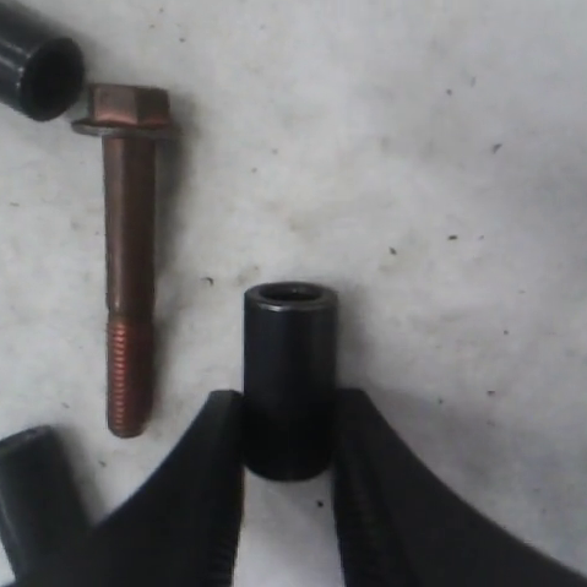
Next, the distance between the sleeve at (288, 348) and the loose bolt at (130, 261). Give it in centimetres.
3.8
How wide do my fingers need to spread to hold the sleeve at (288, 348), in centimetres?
1.7
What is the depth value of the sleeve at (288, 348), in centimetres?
10.4
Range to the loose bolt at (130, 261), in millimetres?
118
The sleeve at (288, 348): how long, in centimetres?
3.6
